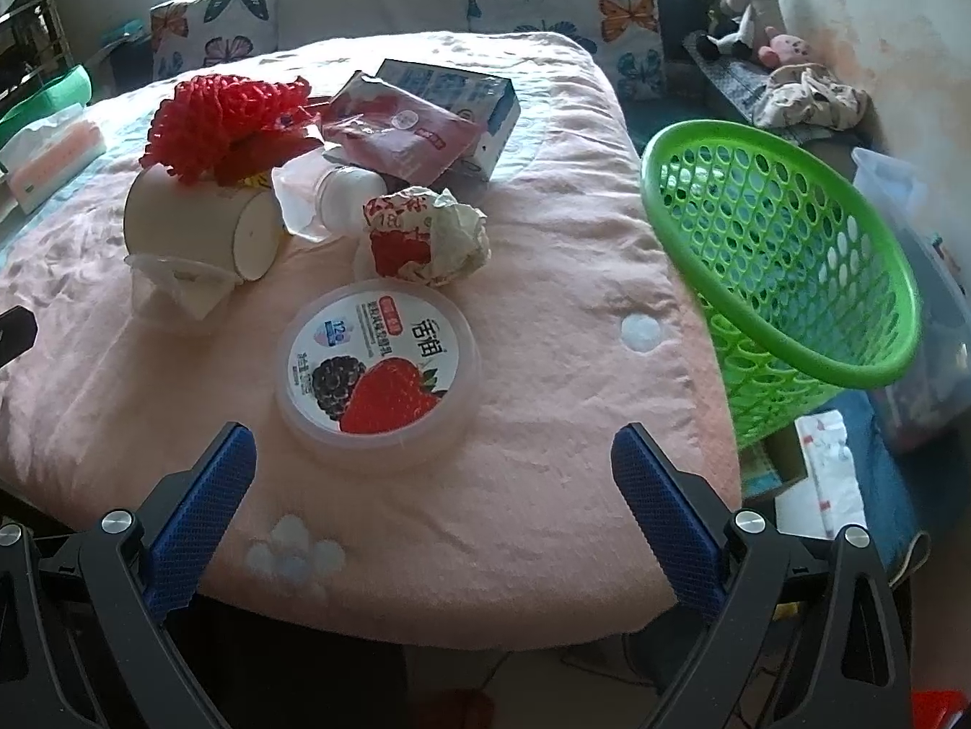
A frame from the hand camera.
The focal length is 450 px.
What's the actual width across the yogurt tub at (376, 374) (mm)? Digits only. 86
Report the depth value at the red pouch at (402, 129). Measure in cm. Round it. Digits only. 26
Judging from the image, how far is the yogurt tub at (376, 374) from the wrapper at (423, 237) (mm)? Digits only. 65
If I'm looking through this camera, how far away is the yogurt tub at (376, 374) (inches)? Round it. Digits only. 7
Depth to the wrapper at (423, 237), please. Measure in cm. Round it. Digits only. 20
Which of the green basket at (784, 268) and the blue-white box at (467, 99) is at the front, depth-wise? blue-white box
